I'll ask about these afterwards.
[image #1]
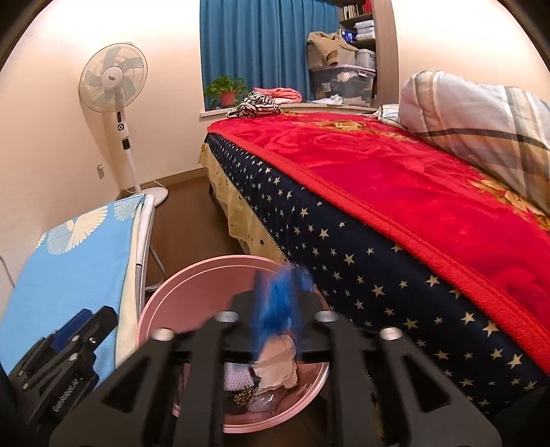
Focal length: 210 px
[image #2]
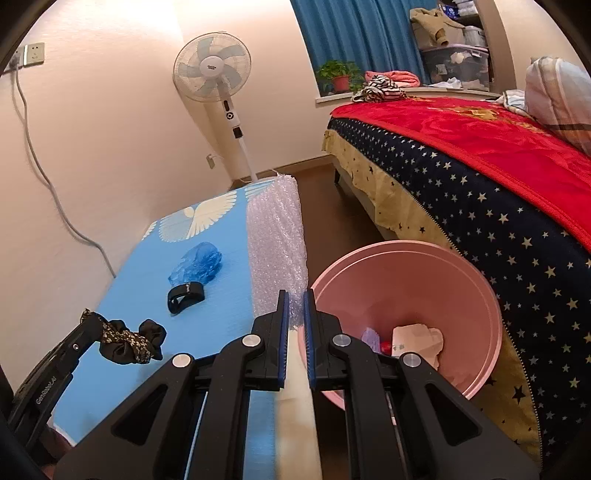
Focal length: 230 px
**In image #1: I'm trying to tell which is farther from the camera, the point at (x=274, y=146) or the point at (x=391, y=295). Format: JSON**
{"value": "point at (x=274, y=146)"}

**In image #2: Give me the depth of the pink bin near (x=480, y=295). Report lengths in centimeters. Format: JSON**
{"value_cm": 21.3}

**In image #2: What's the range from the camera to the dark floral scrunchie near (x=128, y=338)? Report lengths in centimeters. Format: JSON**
{"value_cm": 15.8}

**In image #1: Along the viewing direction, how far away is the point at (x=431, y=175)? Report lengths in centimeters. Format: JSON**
{"value_cm": 22.3}

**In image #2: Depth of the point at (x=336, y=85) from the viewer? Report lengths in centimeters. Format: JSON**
{"value_cm": 145.9}

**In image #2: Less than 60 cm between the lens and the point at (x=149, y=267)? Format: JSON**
{"value": true}

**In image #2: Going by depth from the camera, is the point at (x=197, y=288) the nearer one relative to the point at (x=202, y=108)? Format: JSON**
{"value": true}

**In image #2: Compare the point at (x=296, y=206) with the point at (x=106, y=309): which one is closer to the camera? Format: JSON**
{"value": "point at (x=296, y=206)"}

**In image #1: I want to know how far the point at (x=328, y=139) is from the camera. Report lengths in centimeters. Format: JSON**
{"value_cm": 37.3}

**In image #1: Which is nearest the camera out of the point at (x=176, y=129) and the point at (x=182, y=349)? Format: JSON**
{"value": "point at (x=182, y=349)"}

